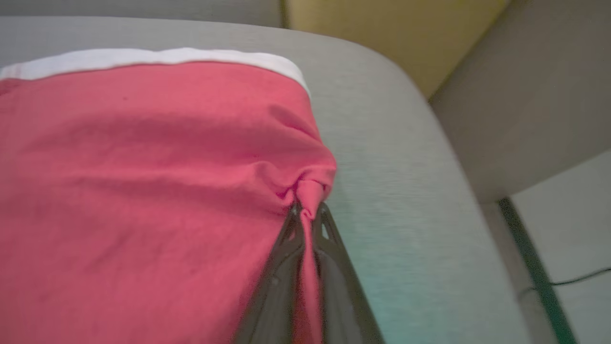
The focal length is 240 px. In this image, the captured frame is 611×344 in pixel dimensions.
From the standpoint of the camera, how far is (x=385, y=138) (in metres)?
0.19

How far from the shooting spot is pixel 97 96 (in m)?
0.14

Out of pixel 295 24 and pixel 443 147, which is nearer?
pixel 443 147

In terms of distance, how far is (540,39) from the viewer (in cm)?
31.5

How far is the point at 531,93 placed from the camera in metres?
0.34

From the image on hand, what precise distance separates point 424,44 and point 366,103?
0.799 ft

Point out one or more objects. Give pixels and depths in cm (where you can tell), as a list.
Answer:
- grey cushion [406, 190]: 17.2 cm
- garment [143, 182]

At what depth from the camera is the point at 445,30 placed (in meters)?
0.34

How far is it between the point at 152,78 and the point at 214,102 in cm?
5.8

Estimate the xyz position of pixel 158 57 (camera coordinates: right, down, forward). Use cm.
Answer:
(-11.3, -10.3, 17.7)

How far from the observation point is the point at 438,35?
348mm

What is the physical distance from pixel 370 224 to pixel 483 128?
1.312 feet

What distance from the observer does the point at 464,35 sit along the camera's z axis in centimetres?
35.7

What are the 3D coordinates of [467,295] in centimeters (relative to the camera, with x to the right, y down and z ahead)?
(10.0, 6.5, 14.4)

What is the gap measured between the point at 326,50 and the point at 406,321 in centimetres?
25.4

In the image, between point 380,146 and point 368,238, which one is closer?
point 368,238

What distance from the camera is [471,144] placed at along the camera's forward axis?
43.9 cm

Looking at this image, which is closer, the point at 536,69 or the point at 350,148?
the point at 350,148
